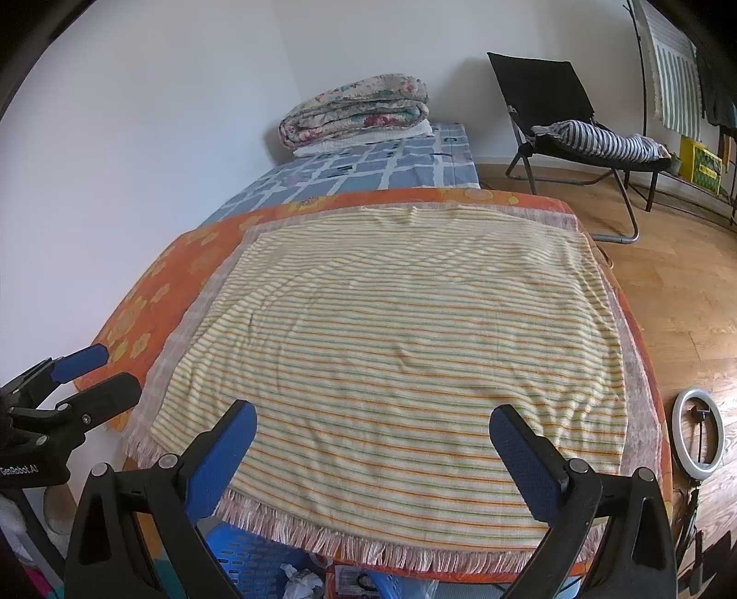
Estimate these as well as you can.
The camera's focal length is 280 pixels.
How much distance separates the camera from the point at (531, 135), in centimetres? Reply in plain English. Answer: Looking through the camera, the point at (531, 135) is about 75.3 centimeters away.
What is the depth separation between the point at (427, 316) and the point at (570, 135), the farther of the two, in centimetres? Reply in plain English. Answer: Seen from the camera, the point at (570, 135) lies further off than the point at (427, 316) by about 25.5 centimeters.
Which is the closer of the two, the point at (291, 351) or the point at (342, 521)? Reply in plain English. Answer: For the point at (291, 351) versus the point at (342, 521), closer to the camera is the point at (342, 521).
